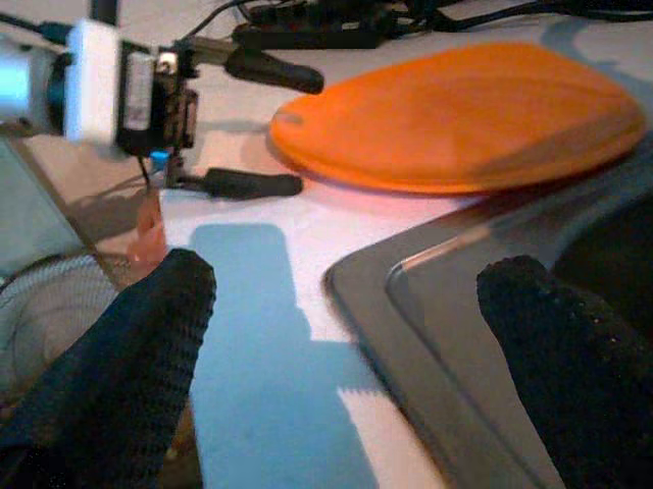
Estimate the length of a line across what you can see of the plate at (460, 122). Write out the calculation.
Actual span ≈ 23.6 cm
Edges: (279, 157), (625, 91)
Apparent span = √((625 − 279)² + (157 − 91)²) = 352 px
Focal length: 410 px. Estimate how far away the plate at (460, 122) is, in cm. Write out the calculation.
Distance from the camera = focal length × actual span / apparent span = 410 × 23.6 / 352 = 27.5 cm
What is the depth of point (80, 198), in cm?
85.4
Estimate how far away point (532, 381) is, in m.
0.080
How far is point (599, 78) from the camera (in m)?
0.275
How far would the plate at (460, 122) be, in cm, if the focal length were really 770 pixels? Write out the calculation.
Distance from the camera = focal length × actual span / apparent span = 770 × 23.6 / 352 = 51.6 cm
